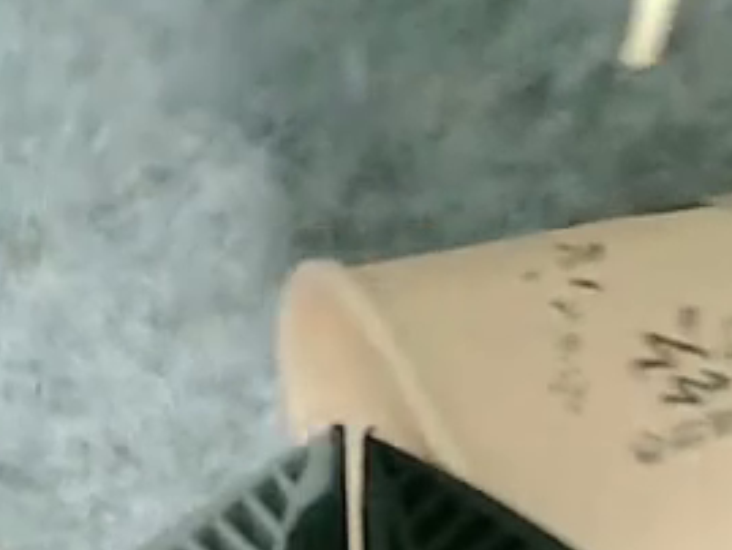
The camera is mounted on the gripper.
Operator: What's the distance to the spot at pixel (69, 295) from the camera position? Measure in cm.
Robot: 19.8 centimeters
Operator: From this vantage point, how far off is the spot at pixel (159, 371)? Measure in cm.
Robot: 20.5 centimeters
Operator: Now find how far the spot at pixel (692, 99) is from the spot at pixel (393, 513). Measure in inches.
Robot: 3.6 inches
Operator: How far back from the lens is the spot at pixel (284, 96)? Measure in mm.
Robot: 179 millimeters
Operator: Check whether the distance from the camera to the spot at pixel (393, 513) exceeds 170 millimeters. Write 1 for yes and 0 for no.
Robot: 0
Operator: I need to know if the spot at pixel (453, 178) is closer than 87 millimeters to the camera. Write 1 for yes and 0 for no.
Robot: 0
